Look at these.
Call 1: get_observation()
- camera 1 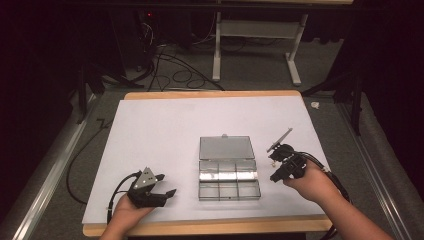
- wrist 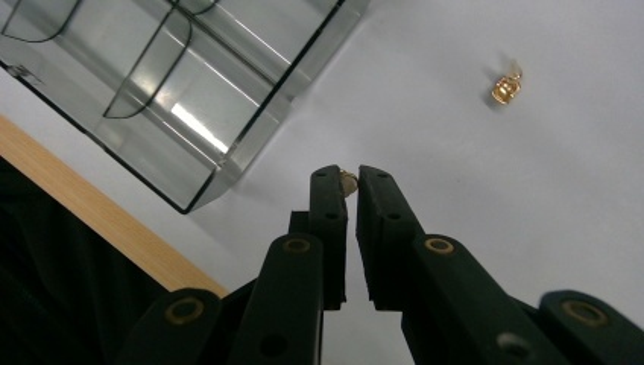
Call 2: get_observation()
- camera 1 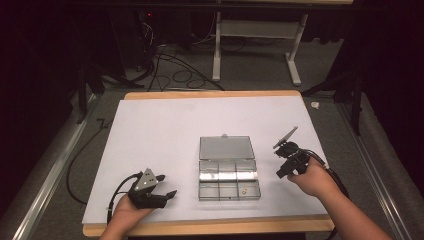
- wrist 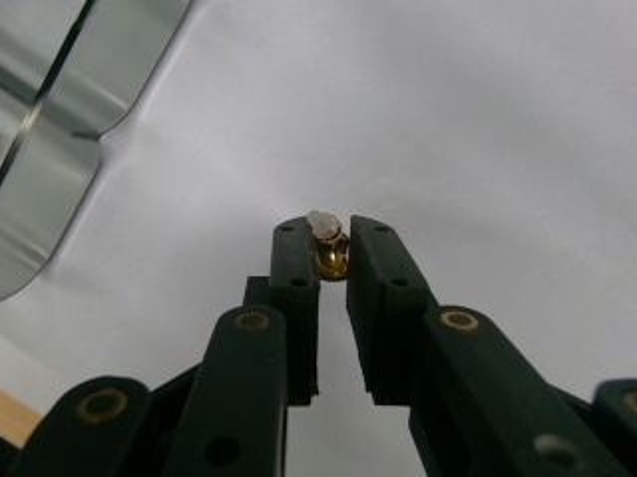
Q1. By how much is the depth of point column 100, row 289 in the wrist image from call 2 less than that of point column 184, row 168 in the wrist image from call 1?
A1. 2.6 cm

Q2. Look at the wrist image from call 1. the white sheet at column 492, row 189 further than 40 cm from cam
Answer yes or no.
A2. No

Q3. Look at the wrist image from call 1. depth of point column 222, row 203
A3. Around 17.3 cm

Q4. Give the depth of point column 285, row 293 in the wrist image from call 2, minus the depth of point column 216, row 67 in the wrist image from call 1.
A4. -8.8 cm

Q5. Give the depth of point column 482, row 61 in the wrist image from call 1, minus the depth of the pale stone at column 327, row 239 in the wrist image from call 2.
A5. 6.0 cm

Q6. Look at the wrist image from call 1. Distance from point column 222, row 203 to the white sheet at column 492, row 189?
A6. Around 13.6 cm

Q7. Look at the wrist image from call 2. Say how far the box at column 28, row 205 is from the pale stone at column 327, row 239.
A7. Around 11.0 cm

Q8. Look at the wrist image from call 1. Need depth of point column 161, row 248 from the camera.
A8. Around 19.7 cm

